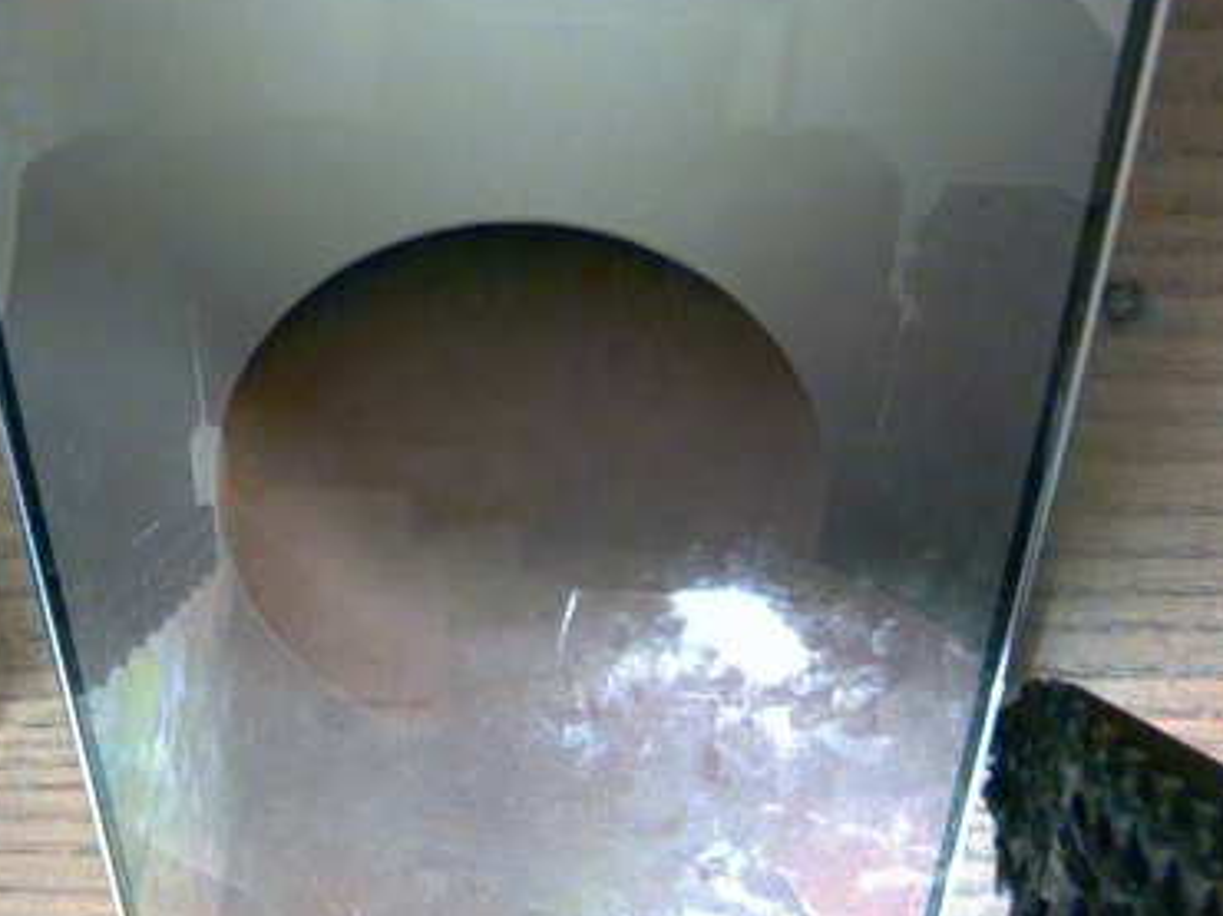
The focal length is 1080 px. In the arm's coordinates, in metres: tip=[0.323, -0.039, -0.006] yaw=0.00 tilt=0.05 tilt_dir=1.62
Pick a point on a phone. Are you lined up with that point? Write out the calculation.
Phone: at (530, 110)
Where the gripper would land: (474, 734)
Gap right in the image ≈ 0.003 m
Gap up in the image ≈ 0.055 m
Image right, in the arm's axes = (cos(yaw), sin(yaw)) = (cos(0.00), sin(0.00)) = (1.000, 0.000)
Image up, in the arm's axes = (-sin(yaw), cos(yaw)) = (0.000, 1.000)
Move = gap right × image right + gap up × image up = 0.003 × (1.000, 0.000) + 0.055 × (0.000, 1.000) = (0.003, 0.055) m
New position = tip + move = (0.323, -0.039) + (0.003, 0.055) = (0.326, 0.016) m
Length of the move = √(0.003² + 0.055²) = 0.055 m
Lined up (within 0.02 m)? 0.055 ≥ 0.02, so no
